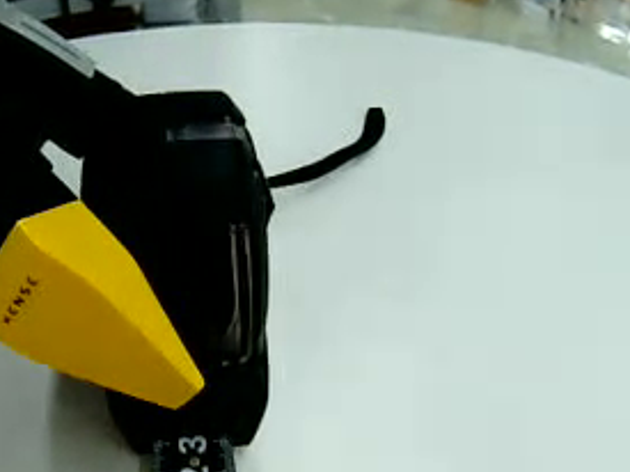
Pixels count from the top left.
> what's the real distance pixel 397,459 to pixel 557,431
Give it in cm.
6.9 cm.
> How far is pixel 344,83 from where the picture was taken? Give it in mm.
340 mm.
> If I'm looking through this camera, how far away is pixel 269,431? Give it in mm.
145 mm.
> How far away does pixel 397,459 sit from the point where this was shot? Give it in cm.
14.4 cm.
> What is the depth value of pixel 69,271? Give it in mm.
76 mm.
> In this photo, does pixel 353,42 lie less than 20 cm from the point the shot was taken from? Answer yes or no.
No.
